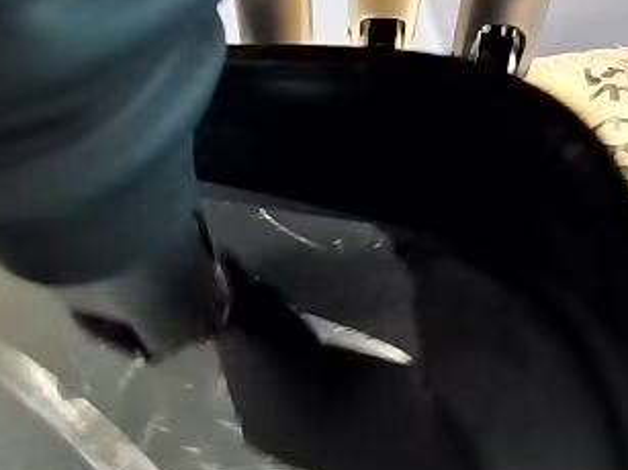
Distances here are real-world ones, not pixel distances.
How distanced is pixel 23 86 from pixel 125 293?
4.2 cm

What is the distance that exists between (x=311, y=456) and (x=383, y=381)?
0.073 ft

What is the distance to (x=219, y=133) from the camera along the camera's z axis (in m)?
0.129

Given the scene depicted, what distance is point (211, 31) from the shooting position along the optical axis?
0.228 feet

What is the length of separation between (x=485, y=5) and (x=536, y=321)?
0.073 m

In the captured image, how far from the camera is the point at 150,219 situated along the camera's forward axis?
7.8 cm

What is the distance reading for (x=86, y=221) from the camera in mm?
71

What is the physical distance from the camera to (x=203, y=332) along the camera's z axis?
131 millimetres

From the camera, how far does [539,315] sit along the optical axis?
0.407ft

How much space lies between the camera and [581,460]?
0.369ft

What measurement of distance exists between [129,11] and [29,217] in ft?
0.083

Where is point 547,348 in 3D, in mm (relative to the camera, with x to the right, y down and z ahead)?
(44, 21, 121)

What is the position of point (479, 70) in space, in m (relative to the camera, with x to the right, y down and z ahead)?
(0.032, -0.032, 0.121)

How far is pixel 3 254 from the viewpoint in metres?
0.074

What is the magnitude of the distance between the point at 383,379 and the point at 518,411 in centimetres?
3.1

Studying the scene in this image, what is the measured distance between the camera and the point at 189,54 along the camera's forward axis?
0.215 feet

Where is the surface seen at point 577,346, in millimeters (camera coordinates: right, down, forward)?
(48, 20, 117)

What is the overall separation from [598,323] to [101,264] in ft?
0.284
